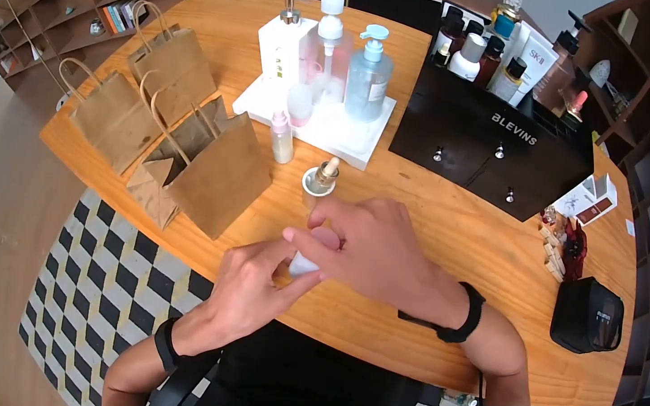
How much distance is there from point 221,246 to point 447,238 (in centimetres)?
33.7

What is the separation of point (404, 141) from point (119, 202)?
0.534 metres

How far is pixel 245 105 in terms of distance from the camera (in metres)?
0.435

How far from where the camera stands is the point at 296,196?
39.7cm

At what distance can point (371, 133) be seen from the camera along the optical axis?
441mm

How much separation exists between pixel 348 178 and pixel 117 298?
118.4cm

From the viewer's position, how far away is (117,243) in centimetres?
103.5

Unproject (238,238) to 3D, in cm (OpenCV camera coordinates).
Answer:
(-12.1, 5.0, 37.0)

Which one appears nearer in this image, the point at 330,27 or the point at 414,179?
the point at 330,27

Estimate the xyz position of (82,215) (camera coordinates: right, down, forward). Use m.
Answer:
(-1.304, 0.081, 1.059)

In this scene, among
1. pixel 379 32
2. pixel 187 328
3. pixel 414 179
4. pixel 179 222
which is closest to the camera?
pixel 187 328

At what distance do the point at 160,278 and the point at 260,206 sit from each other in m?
0.920

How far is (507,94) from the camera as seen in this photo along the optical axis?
0.908 feet

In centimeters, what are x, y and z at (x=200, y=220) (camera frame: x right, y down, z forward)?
(-14.9, 2.1, 30.8)

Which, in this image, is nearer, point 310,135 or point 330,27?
point 330,27

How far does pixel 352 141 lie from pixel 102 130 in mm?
415

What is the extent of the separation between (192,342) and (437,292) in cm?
25.1

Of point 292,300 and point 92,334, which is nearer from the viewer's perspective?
point 292,300

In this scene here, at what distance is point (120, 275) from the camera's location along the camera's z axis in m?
0.981

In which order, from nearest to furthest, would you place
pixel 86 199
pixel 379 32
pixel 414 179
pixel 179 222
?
pixel 379 32, pixel 179 222, pixel 414 179, pixel 86 199

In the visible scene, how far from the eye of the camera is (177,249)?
0.353m

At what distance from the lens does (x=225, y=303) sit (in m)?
0.244

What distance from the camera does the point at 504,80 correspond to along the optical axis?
0.886ft
